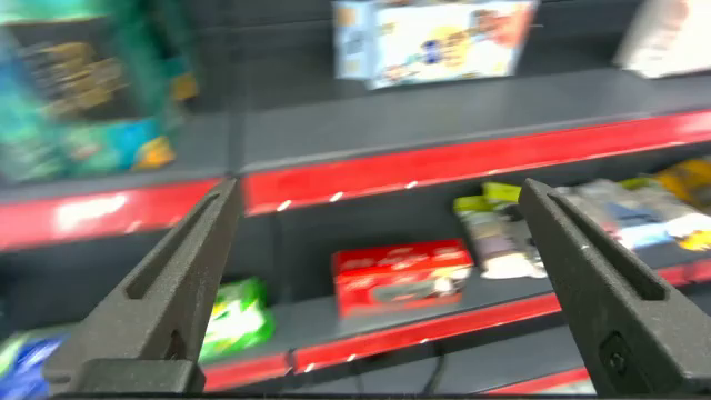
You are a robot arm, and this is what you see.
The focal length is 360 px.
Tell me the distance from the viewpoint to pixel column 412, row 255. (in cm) around 66.1 cm
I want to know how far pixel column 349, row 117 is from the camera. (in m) around 0.448 m
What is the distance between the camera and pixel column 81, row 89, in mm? around 314 mm
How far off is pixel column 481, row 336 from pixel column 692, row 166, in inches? around 28.0 in
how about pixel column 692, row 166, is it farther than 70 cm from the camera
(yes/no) yes
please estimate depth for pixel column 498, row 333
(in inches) around 42.7 in
